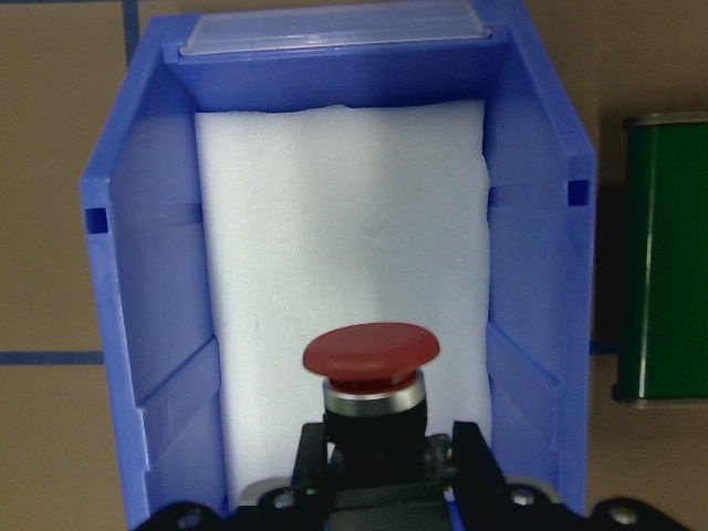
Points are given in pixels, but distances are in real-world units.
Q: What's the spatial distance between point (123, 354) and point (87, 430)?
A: The 3D distance between point (123, 354) and point (87, 430) comes to 0.191 meters.
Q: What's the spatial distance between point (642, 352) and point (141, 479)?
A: The 3D distance between point (642, 352) and point (141, 479) comes to 0.262 meters.
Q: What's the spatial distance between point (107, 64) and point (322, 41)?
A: The 3D distance between point (107, 64) and point (322, 41) comes to 0.156 meters.
